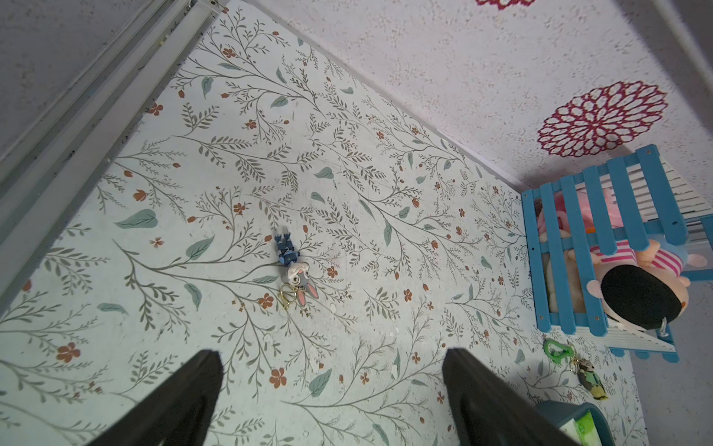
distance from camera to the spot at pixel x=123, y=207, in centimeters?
24.9 centimeters
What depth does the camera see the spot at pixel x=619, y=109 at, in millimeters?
450 millimeters
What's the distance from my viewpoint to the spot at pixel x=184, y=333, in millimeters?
240 millimeters
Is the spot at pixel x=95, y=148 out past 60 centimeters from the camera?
no
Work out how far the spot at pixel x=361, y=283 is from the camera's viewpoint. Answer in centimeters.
34.9 centimeters
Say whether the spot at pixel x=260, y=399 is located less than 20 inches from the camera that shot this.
yes
